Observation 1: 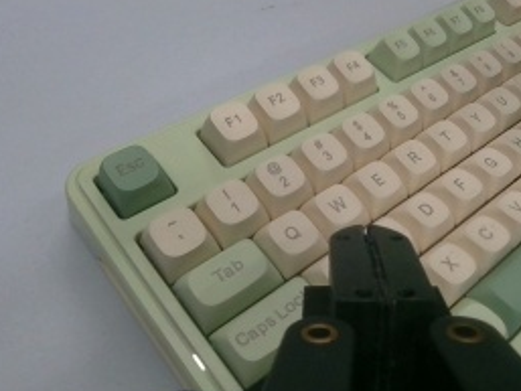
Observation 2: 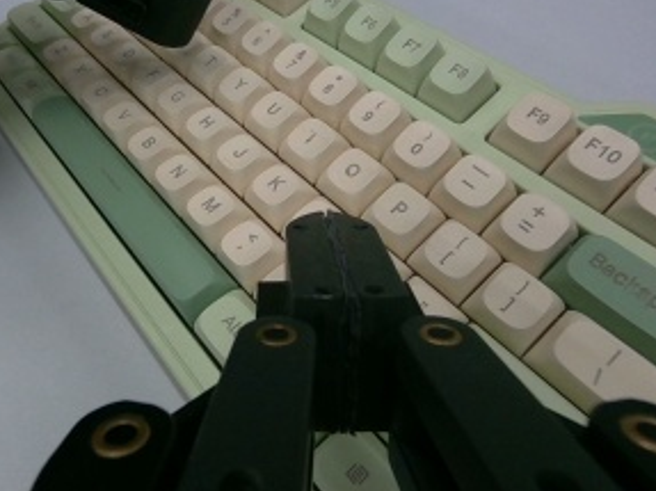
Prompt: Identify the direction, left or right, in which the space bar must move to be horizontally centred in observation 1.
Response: Left

